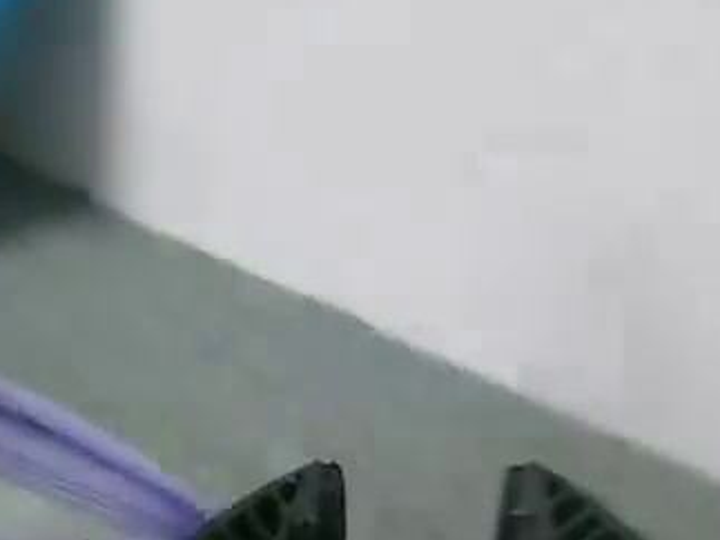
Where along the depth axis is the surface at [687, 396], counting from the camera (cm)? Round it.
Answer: 43
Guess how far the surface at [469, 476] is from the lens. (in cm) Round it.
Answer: 41
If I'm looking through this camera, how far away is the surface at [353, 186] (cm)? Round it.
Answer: 48
